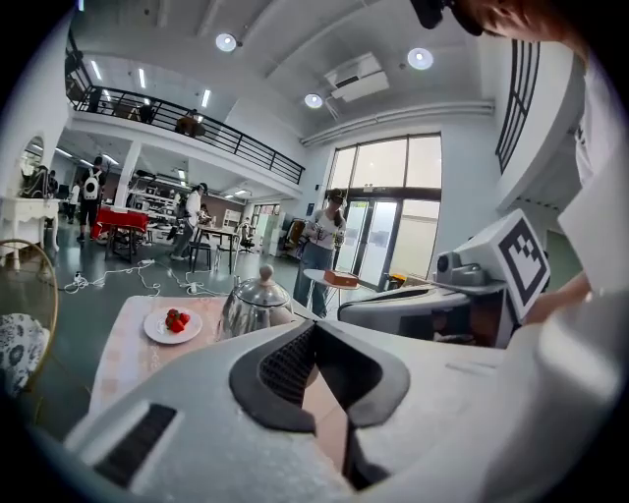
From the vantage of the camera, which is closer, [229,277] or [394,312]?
[394,312]

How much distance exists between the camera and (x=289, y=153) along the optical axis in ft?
16.469

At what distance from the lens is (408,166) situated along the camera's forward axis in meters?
3.320

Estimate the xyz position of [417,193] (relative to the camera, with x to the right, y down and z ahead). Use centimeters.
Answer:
(254.1, -139.5, 315.2)

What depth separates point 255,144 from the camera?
13.386 feet

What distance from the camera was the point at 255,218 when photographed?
22.004ft

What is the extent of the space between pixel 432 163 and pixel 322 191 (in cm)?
338.9

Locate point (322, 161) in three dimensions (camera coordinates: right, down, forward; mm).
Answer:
(280, -3183, 4946)

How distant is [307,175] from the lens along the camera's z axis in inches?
213.50

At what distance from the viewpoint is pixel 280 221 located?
5043 millimetres

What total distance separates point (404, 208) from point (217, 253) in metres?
4.423

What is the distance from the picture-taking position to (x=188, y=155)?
270.1 cm

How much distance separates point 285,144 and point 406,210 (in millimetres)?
4710

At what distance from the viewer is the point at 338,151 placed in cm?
491.2

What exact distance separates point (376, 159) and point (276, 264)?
4.373 meters

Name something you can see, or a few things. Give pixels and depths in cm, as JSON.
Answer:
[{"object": "shiny steel kettle", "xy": [257, 306], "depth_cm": 20.4}]

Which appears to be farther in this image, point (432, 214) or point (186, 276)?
point (432, 214)

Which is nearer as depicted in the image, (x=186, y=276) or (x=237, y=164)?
(x=186, y=276)
